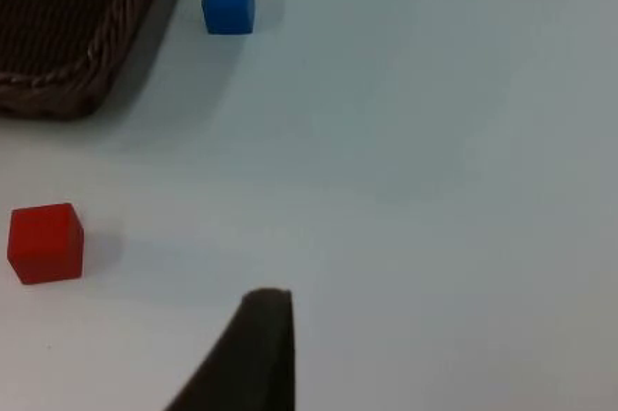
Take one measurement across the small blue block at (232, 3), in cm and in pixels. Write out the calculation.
Real span: about 3.2 cm
Edges: (202, 3), (253, 3)
Apparent span = 253 - 202 = 51 px
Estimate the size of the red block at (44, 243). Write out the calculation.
Real span: about 3.6 cm
Edges: (8, 248), (82, 239)
Apparent span = sqrt((82 - 8)^2 + (248 - 239)^2) = 75 px
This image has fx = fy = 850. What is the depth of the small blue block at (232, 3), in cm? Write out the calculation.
Distance = focal length * real span / apparent span = 850 * 3.2 / 51 = 53.3 cm
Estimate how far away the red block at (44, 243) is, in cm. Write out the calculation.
Distance = focal length * real span / apparent span = 850 * 3.6 / 75 = 40.8 cm
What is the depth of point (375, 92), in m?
0.512
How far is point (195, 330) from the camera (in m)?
0.416
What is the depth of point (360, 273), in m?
0.433
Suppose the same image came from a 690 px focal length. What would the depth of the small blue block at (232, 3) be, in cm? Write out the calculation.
Distance = focal length * real span / apparent span = 690 * 3.2 / 51 = 43.3 cm
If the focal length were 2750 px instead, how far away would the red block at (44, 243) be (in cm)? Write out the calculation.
Distance = focal length * real span / apparent span = 2750 * 3.6 / 75 = 132.0 cm
